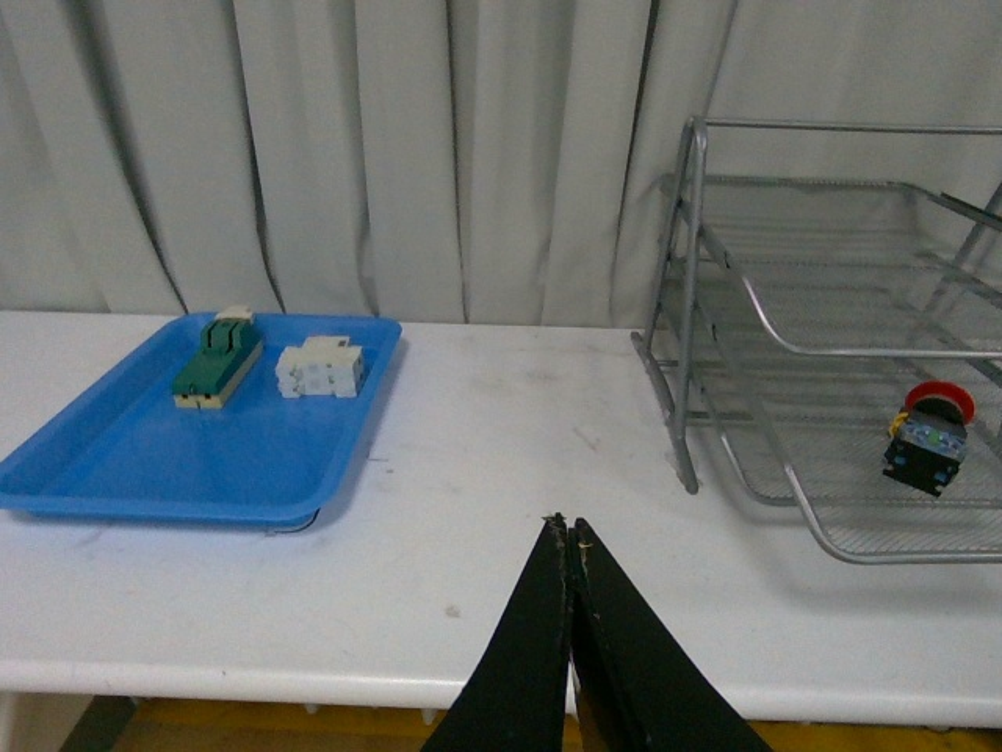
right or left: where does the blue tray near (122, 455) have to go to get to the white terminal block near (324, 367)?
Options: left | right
right

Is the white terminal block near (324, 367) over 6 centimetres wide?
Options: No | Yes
Yes

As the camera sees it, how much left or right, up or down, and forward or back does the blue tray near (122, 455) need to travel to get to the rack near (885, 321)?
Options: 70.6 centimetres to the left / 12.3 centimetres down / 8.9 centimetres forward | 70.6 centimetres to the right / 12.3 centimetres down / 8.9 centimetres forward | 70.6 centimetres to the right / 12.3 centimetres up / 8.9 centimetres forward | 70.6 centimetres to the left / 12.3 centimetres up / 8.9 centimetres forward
70.6 centimetres to the right / 12.3 centimetres up / 8.9 centimetres forward

